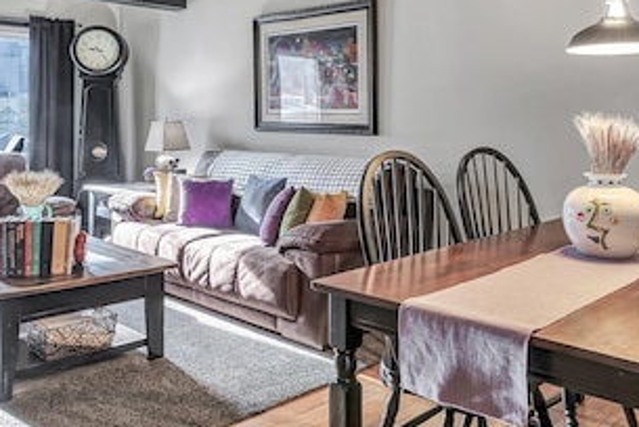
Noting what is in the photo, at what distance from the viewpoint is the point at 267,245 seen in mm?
3947

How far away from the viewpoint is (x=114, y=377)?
310 cm

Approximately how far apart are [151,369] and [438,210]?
1.65 m

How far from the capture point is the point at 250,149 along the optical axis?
522 cm

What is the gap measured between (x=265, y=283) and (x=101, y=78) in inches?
133

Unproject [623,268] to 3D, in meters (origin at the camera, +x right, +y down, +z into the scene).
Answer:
(0.83, 0.15, 1.86)

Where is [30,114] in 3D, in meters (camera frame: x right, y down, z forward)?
(-2.63, -0.92, 6.17)

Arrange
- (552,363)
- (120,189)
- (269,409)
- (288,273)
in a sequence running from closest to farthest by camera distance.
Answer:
(552,363) → (269,409) → (288,273) → (120,189)

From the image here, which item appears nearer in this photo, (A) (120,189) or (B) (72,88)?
(A) (120,189)

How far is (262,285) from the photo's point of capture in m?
3.51

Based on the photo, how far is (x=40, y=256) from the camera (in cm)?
303

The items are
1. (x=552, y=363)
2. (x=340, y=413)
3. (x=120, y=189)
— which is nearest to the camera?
(x=552, y=363)

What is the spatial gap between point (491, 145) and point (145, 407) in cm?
218

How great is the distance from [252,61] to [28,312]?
9.19ft

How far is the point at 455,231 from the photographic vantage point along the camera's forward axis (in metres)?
2.53

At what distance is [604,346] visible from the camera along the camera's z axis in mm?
1264

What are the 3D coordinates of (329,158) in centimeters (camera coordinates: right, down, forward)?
(7, -37, 441)

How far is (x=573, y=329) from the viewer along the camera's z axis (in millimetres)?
1359

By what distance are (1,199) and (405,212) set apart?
12.2 ft

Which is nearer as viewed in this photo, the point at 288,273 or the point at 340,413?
the point at 340,413

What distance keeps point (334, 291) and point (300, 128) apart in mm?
3177

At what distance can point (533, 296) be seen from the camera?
5.24ft

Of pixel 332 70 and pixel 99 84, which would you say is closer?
pixel 332 70
